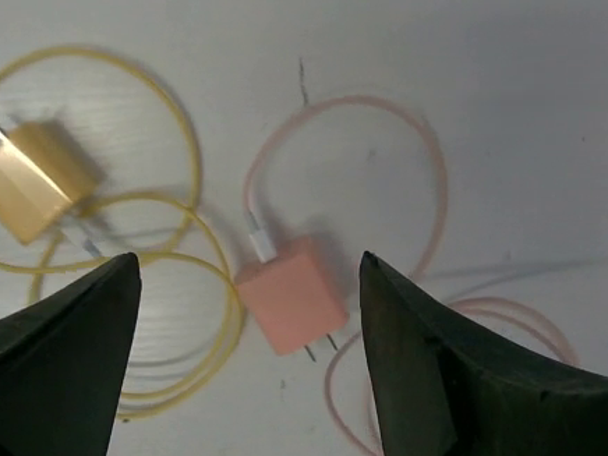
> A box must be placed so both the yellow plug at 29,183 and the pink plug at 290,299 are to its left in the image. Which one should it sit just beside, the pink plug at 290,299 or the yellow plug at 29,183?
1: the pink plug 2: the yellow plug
1
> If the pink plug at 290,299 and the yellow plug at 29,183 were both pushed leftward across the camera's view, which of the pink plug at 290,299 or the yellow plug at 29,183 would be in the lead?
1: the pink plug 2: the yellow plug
2
